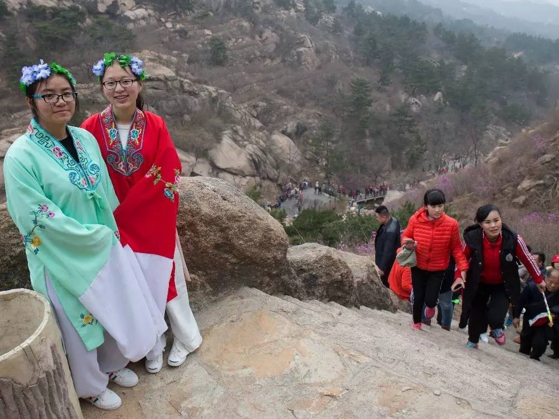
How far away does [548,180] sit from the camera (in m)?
13.3

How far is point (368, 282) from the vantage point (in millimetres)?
4190

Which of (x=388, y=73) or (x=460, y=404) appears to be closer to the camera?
(x=460, y=404)

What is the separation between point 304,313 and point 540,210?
1233 centimetres

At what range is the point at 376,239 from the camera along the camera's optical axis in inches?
185

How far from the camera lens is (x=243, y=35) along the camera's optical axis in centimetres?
3716

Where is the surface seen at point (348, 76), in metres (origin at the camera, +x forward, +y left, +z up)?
(36.55, -6.09, 11.78)

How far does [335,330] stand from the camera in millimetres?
2521

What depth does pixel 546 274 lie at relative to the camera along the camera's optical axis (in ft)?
12.9

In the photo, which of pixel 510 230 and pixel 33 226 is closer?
pixel 33 226

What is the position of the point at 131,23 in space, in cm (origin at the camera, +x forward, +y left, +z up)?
(3171, 1163, 1467)

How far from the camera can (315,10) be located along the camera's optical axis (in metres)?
47.7

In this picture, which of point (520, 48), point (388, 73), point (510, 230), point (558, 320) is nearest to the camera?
point (510, 230)

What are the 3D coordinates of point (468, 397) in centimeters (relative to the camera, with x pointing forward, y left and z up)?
(193, -86, -86)

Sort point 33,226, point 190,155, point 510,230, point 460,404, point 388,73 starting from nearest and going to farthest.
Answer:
1. point 33,226
2. point 460,404
3. point 510,230
4. point 190,155
5. point 388,73

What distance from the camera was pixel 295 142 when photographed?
28.8 metres

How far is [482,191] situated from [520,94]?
35121 mm

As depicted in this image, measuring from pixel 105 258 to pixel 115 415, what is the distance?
67 centimetres

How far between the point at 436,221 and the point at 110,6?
1365 inches

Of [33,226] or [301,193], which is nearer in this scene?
[33,226]

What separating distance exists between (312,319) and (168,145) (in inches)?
54.4

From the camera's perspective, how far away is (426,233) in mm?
3244

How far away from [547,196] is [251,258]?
1295 cm
